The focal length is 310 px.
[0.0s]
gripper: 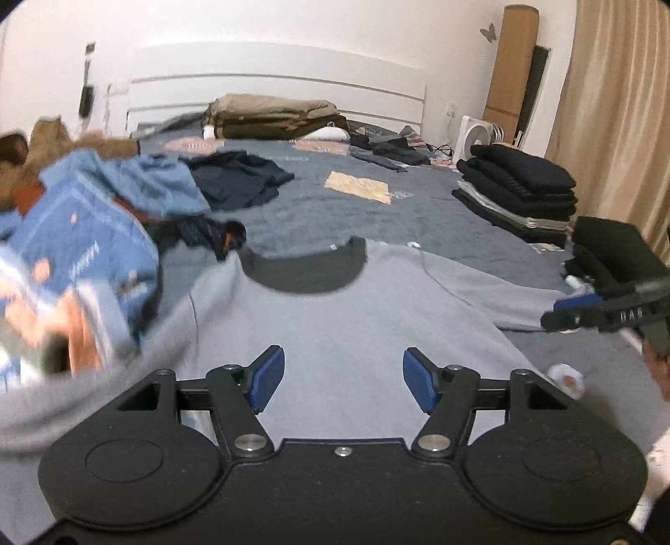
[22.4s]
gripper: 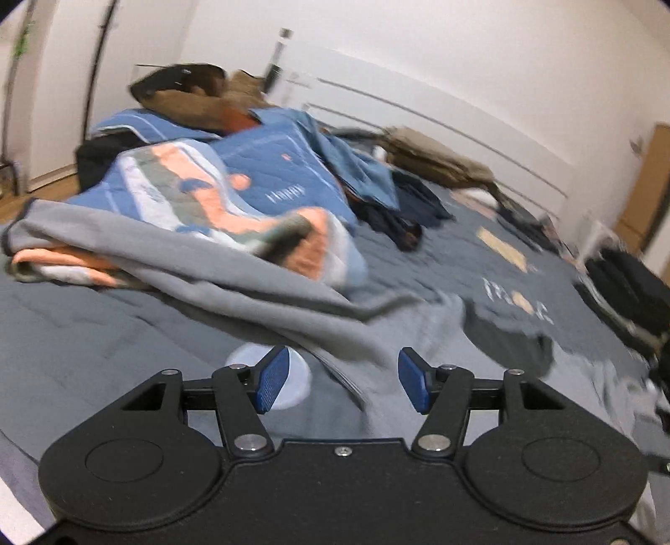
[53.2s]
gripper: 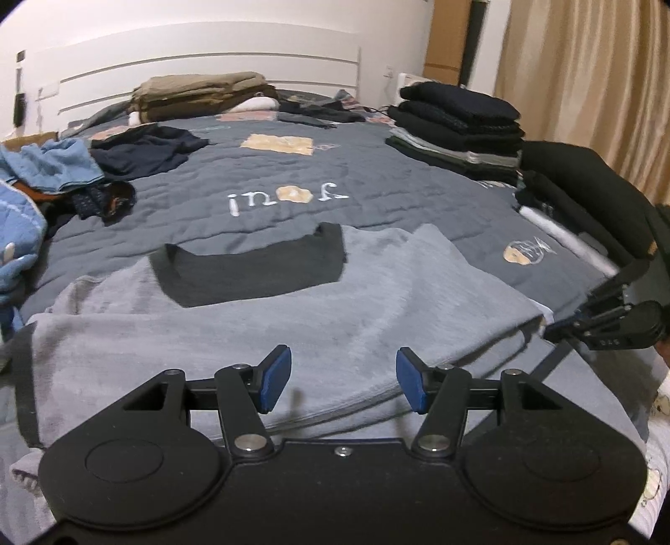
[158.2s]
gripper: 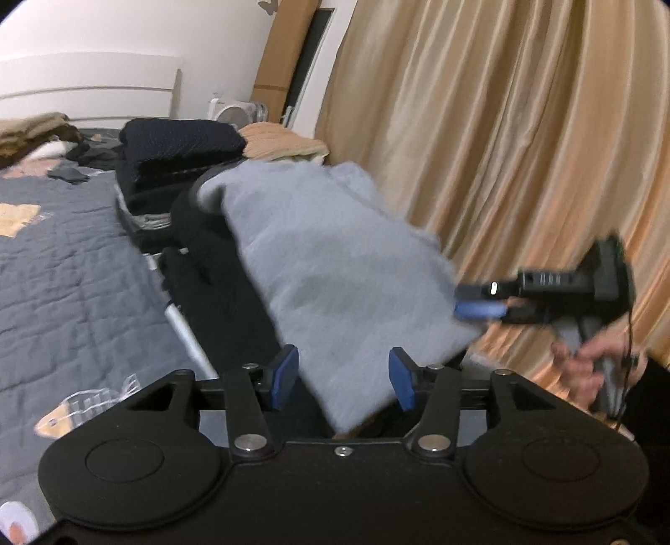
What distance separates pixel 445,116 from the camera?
1.034 meters
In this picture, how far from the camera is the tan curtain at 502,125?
0.892 meters
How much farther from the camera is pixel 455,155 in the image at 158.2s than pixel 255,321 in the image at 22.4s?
0.766 meters
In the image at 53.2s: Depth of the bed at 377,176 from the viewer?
0.612 meters
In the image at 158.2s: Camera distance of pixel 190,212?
0.329 meters
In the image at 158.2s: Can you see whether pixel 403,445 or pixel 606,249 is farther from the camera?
Pixel 606,249
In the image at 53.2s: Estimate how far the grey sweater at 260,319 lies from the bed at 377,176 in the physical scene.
0.464 meters
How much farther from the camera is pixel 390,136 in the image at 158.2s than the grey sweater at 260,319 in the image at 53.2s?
0.962 meters
